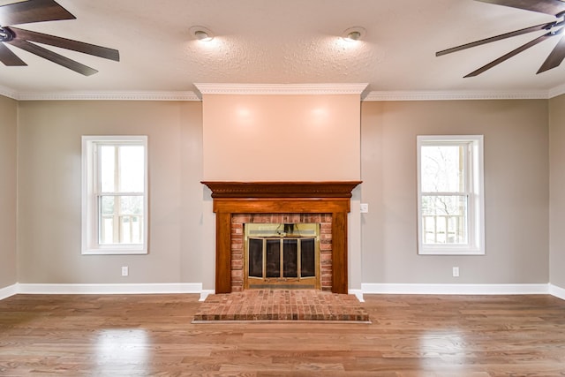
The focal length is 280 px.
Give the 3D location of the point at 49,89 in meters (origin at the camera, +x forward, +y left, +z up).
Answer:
(3.54, 2.97, 1.26)

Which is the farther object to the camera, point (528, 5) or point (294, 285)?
point (294, 285)

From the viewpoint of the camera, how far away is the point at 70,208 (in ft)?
12.1

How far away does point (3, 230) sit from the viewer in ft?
11.5

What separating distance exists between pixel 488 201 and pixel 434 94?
1571 millimetres

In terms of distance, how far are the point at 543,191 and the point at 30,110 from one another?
6840 mm

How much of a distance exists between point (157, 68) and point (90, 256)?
2.59 metres

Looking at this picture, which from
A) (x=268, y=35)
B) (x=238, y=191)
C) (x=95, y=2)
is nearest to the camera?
(x=95, y=2)

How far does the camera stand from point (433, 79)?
3230 mm

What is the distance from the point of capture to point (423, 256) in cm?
366

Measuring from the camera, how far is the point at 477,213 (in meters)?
3.67

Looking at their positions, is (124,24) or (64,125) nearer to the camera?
(124,24)

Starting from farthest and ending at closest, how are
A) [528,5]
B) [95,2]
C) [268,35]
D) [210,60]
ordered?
[210,60] > [268,35] > [95,2] > [528,5]

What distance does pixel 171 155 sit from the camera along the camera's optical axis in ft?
12.1

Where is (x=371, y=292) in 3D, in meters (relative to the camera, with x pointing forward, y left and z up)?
(3.65, -1.17, -1.37)

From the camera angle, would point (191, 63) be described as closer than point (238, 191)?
Yes

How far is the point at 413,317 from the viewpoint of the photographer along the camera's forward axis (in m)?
2.95

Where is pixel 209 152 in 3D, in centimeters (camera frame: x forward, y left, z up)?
(341, 90, 45)

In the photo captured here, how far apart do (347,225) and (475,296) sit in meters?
1.90

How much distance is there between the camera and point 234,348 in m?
2.40

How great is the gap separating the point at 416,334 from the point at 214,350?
1852 mm

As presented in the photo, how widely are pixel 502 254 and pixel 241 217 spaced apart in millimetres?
3441

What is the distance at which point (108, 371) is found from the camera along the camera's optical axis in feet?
6.95
